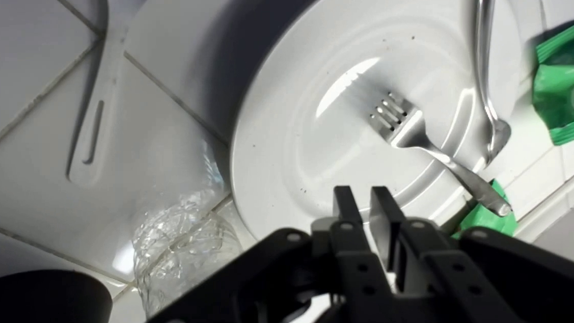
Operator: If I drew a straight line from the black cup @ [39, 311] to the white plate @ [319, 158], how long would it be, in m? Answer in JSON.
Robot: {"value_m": 0.176}
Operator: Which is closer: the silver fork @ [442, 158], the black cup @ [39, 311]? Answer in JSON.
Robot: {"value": "black cup"}
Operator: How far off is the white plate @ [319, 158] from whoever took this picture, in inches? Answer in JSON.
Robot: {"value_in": 9.5}
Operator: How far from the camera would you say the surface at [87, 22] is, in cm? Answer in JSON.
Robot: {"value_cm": 16.2}
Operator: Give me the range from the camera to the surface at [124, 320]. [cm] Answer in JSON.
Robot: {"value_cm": 25.8}
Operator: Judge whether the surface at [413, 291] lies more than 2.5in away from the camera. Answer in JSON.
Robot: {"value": true}
